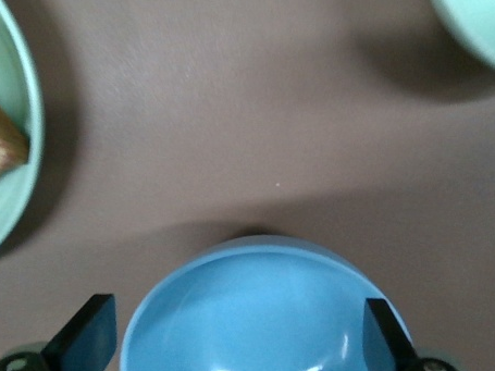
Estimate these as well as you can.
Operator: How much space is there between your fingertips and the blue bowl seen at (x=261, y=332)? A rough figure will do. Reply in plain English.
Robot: Distance from the claw tips to the blue bowl seen at (x=261, y=332) is estimated at 7 cm.
